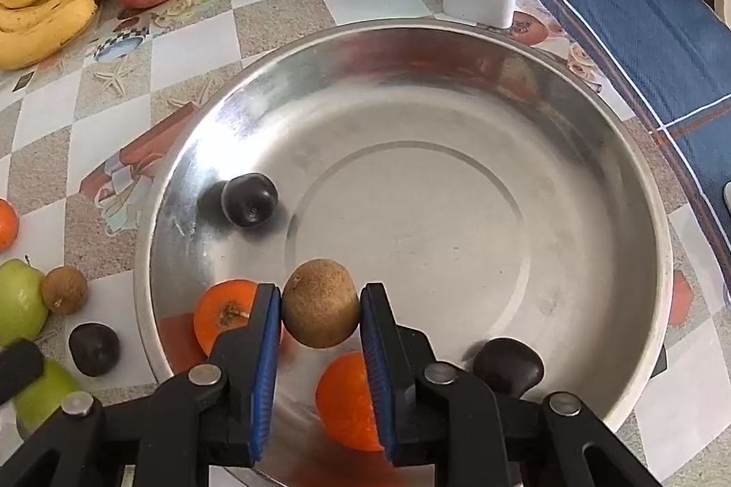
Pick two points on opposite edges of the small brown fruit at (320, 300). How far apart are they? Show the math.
Actual size ≈ 2.5 cm
Opposite edges: (320, 259), (320, 348)
Apparent size = 348 - 259 = 89 px
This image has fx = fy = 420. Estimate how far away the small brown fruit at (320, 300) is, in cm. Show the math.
Distance = focal length × actual size / apparent size = 420 × 2.5 / 89 = 11.8 cm
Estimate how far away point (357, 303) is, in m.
0.113
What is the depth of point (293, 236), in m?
0.194
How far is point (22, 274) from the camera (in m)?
0.176
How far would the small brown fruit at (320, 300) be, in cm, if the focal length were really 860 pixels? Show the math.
Distance = focal length × actual size / apparent size = 860 × 2.5 / 89 = 24.2 cm
